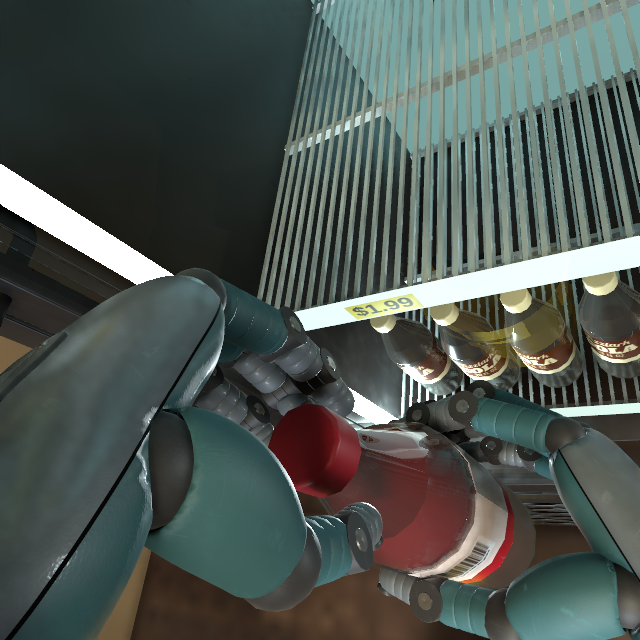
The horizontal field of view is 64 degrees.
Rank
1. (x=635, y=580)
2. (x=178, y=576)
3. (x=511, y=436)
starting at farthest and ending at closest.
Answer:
(x=178, y=576) > (x=511, y=436) > (x=635, y=580)

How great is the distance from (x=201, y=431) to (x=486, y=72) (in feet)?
3.132

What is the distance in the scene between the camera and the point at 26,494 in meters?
0.071

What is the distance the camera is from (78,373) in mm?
91

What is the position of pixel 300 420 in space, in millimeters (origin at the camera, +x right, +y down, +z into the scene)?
(-7, 35, 177)

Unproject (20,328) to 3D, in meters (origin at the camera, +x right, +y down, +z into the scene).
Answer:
(-0.212, 0.006, 0.359)

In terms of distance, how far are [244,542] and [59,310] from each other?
0.279 m

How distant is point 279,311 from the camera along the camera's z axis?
17.7 centimetres

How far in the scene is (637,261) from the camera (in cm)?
36.4

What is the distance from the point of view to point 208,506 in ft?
0.310

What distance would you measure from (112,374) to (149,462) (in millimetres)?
17

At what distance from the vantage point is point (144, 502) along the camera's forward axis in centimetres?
8.5

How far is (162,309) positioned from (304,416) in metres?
0.078

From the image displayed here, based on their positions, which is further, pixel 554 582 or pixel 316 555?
pixel 554 582

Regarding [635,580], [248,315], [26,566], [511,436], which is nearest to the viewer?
[26,566]

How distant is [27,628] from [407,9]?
92.1cm

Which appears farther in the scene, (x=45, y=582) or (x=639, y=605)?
(x=639, y=605)

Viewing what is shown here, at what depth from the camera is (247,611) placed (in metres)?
1.262

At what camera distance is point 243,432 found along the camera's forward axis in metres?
0.107

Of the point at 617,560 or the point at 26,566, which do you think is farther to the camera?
the point at 617,560

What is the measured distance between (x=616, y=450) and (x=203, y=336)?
176 mm

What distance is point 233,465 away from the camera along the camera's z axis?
9.8 centimetres

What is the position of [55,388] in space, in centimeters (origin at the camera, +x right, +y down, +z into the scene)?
(-4.5, 1.2, 8.7)
